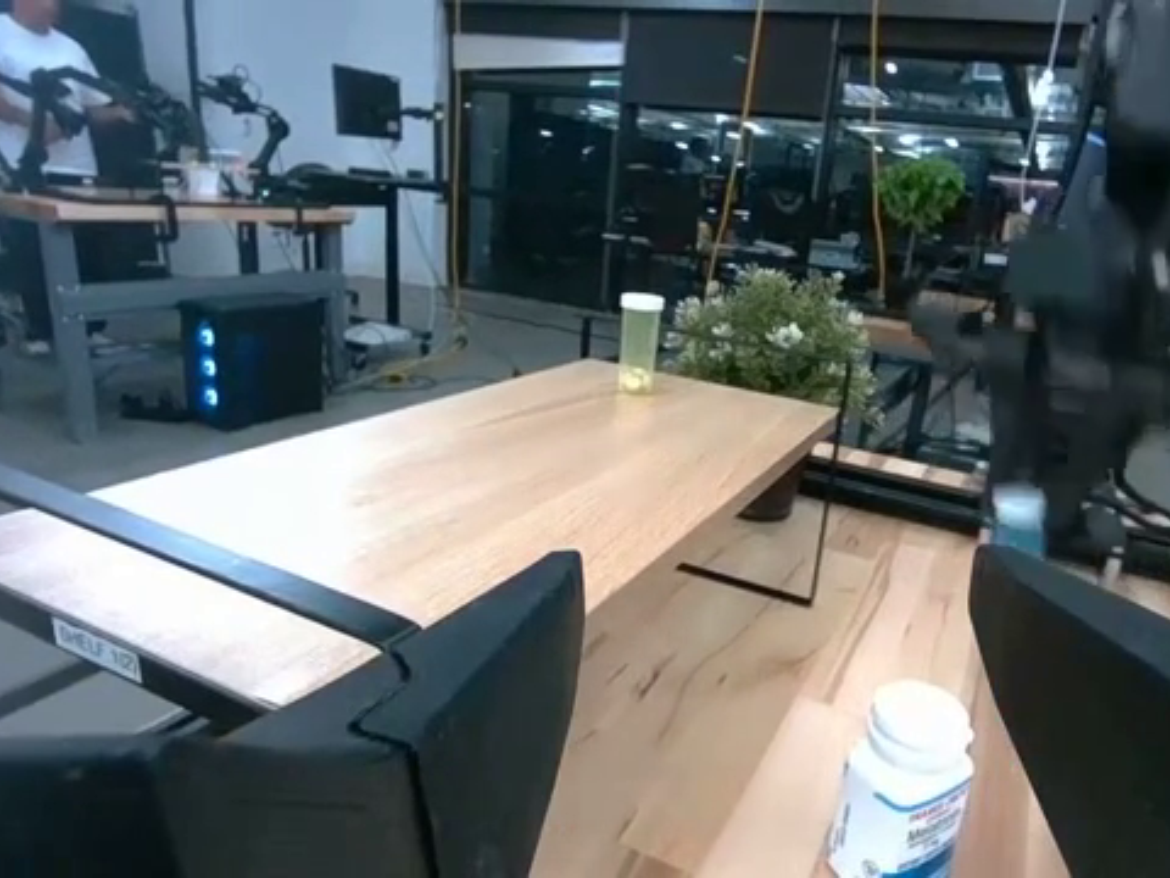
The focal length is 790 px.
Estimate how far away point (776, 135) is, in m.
4.034
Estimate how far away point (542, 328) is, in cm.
441.8
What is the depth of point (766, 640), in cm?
52.1
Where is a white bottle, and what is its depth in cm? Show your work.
Pixel: (910, 767)
Opposite edges: (847, 771), (965, 799)
Apparent span = √((965 - 847)² + (799 - 771)²) = 121 px
Physical span ≈ 4.9 cm
Depth = focal length · physical span / apparent span = 790 · 4.9 / 121 = 32.0 cm
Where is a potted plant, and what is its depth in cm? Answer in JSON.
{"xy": [771, 337], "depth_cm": 63.6}
